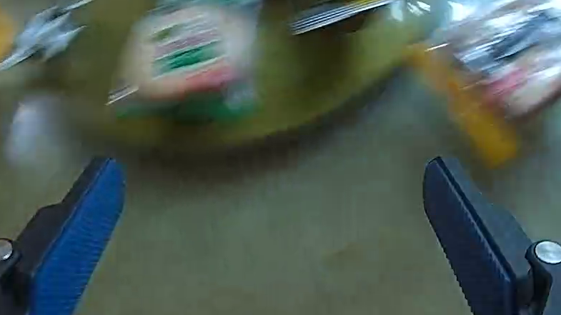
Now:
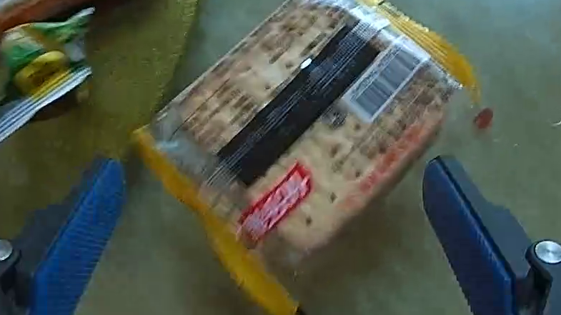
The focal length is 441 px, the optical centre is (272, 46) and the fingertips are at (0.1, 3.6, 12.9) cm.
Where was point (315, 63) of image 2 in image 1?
[538, 19]
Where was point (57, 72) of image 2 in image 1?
out of view
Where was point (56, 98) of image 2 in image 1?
[375, 6]
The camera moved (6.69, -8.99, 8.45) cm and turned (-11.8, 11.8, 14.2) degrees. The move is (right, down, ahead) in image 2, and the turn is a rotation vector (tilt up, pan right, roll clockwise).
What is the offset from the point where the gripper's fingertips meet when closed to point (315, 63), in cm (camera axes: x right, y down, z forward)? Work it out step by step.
Match in image 1: (538, 19)
Lens distortion: large, but it has little effect on this depth
Corrected for the turn = (538, 19) rotated by (11.8, -11.8, -14.2) degrees = (412, -119)
Shift in y = -119 - 63 = -182 px
Pixels from centre = -119 - 46 = -165 px
Depth = (focal length * move down - pixels from centre * move ahead) / shift = (441 * (-8.99) - (-165) * 8.45) / (-182) = (-3964.59 - (-1394.25)) / (-182) = -2570.34 / (-182) = 14.1 cm
Right of the camera = (x - centre x) * depth / focal length = (315 - 272) * 14.1 / 441 = 1.4 cm
Down from the camera = (y - centre y) * depth / focal length = (63 - 46) * 14.1 / 441 = 0.5 cm
From the fingertips = (right, down, depth) - fingertips = (1.4, 0.5, 14.1) - (0.1, 3.6, 12.9) = (1.3, -3.1, 1.2) cm
Is that point where the fingertips would close? no
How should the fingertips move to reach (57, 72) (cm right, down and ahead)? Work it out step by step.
Match in image 1: out of view, so can't triangulate
Depth by eye: about 14.3 cm
Right of the camera: about -7.6 cm
Down from the camera: about 0.9 cm
From the fingertips = (right, down, depth) - fingertips = (-7.6, 0.9, 14.3) - (0.1, 3.6, 12.9) = (-7.7, -2.7, 1.4) cm
Is that point where the fingertips would close? no
